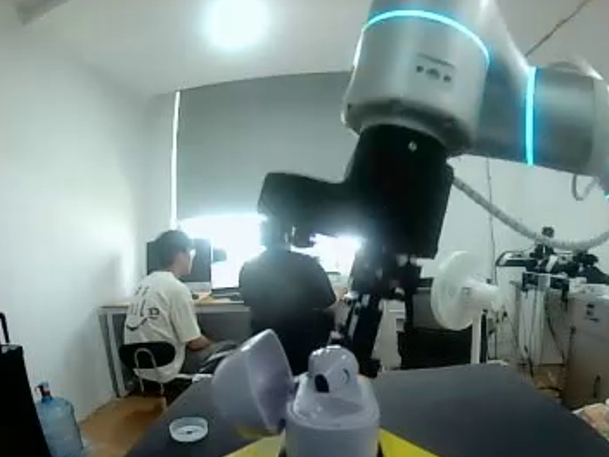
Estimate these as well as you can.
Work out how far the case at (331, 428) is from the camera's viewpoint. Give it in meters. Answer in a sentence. The camera's distance to the case at (331, 428) comes out to 0.07 m.
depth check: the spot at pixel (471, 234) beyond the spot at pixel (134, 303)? yes
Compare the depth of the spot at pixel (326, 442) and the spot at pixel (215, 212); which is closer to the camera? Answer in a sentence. Depth-wise, of the spot at pixel (326, 442) and the spot at pixel (215, 212), the nearer is the spot at pixel (326, 442).
